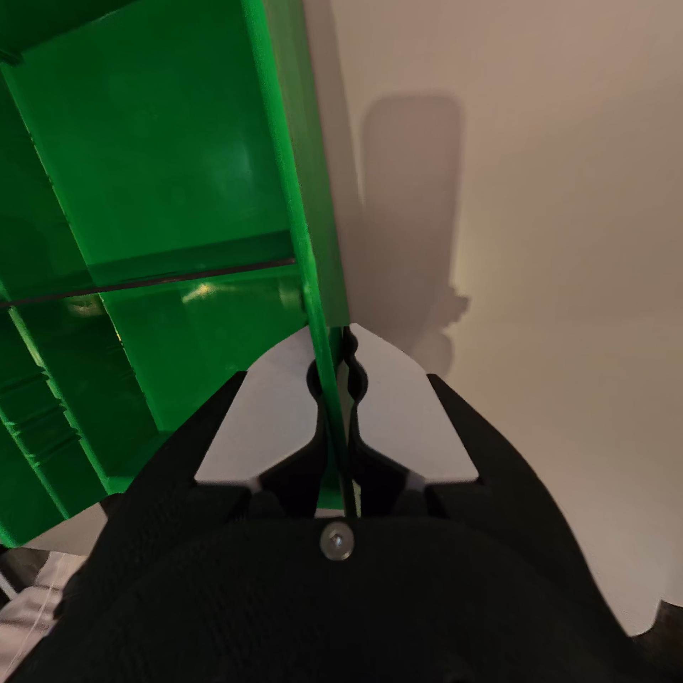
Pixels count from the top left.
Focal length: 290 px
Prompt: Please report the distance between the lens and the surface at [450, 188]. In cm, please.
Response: About 15 cm from the camera.

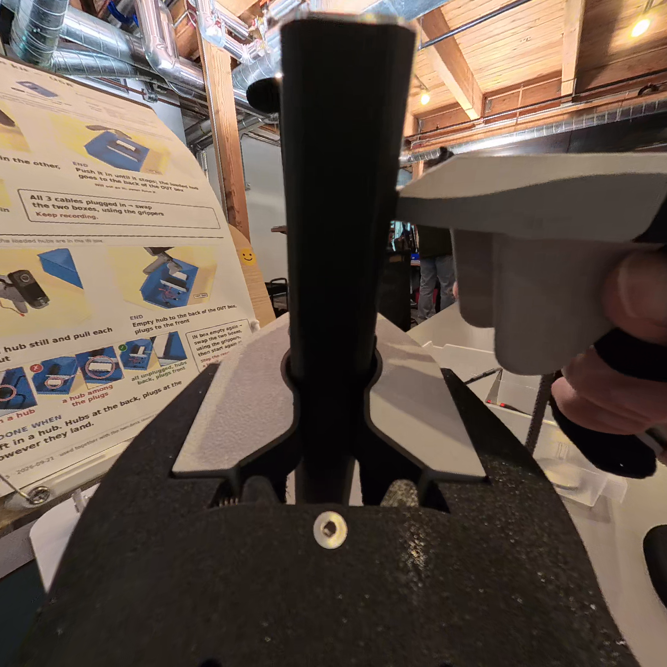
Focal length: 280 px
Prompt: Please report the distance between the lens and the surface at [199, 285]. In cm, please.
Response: About 33 cm from the camera.

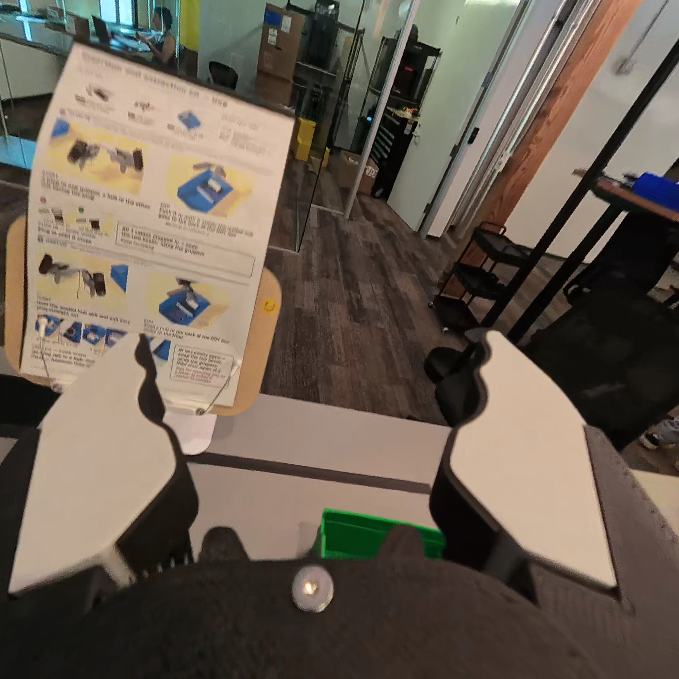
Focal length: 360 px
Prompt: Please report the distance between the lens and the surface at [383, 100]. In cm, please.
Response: About 339 cm from the camera.

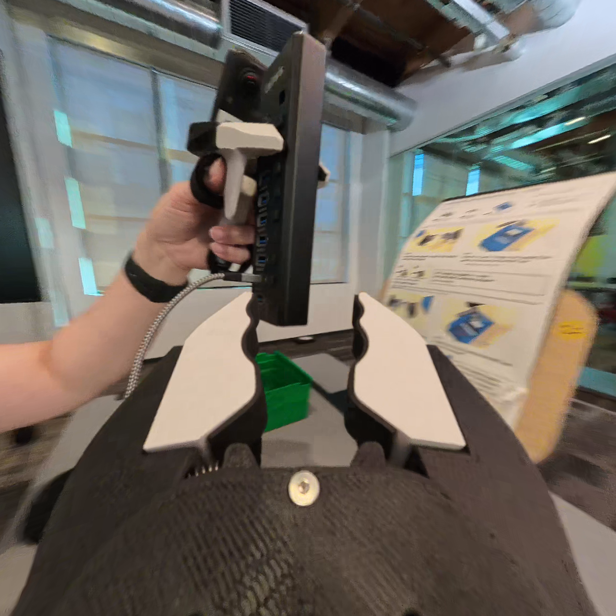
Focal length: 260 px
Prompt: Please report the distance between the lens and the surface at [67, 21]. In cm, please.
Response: About 200 cm from the camera.

